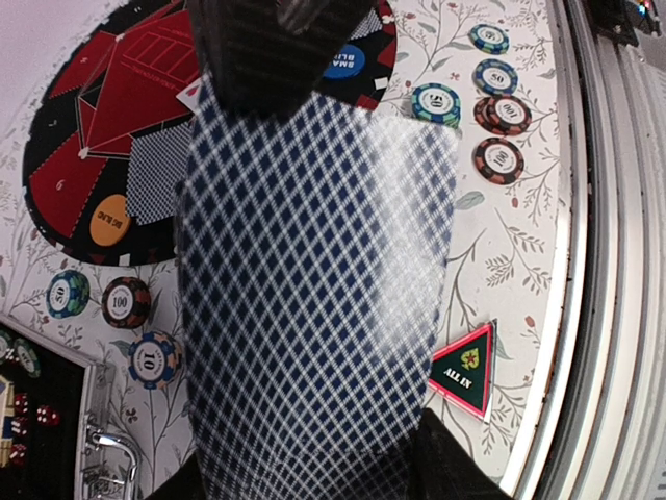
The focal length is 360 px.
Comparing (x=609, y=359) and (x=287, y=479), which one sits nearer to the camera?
(x=287, y=479)

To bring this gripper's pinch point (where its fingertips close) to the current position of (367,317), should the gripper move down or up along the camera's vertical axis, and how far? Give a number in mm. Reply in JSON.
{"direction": "up", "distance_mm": 37}

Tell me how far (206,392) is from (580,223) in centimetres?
29.6

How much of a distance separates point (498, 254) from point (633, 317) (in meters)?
0.125

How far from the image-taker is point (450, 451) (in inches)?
2.76

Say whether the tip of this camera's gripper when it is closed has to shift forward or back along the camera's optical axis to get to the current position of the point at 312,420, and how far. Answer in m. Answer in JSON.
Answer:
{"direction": "back", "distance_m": 0.024}

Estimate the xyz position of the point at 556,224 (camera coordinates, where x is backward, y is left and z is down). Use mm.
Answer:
(-227, -168, -15)

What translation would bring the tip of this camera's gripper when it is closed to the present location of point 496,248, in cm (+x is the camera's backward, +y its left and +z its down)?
(-13.5, -11.5, -4.9)

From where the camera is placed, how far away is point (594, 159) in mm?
251

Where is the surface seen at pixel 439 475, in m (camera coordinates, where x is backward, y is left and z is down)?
(-0.064, -0.024, 0.050)

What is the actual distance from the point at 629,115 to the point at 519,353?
266mm

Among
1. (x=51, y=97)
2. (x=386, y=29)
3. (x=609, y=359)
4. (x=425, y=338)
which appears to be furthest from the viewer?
(x=51, y=97)

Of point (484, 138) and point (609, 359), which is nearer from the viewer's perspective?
point (609, 359)

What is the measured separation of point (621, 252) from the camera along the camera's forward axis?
214 mm

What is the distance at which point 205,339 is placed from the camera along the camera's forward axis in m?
0.059

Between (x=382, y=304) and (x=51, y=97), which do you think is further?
(x=51, y=97)

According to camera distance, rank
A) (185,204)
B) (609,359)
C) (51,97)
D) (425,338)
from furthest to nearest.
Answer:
(51,97) → (609,359) → (425,338) → (185,204)

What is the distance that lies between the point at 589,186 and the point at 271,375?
0.309m

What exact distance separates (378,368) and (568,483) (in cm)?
22.7

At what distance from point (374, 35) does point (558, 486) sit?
0.409 m

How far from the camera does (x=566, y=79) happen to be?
27.7 cm

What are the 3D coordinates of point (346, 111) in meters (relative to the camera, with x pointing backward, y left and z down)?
(-0.066, -0.003, -0.026)

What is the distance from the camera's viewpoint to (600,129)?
0.818 feet

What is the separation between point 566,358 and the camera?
21.3 cm

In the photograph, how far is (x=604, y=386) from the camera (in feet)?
0.609

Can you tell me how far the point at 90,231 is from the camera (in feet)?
0.899

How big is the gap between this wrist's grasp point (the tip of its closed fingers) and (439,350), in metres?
0.136
